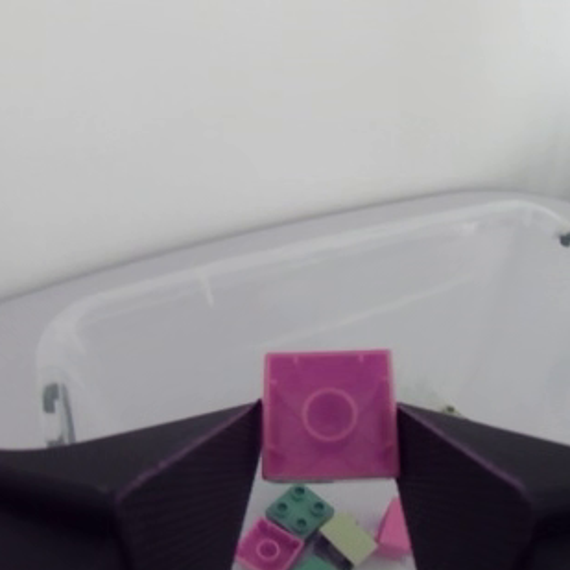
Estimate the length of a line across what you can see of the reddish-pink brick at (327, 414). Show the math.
Actual span ≈ 3.1 cm
Edge pixels: (326, 350), (329, 479)
Span in the image = √((329 − 326)² + (479 − 350)²) = 129 px
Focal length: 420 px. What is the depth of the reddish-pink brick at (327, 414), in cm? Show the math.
Depth = focal length × actual span ÷ span in the image = 420 × 3.1 ÷ 129 = 10.1 cm
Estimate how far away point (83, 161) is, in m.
0.372
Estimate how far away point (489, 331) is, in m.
0.283
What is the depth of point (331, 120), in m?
0.502
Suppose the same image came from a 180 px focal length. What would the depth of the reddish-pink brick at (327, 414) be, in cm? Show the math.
Depth = focal length × actual span ÷ span in the image = 180 × 3.1 ÷ 129 = 4.3 cm
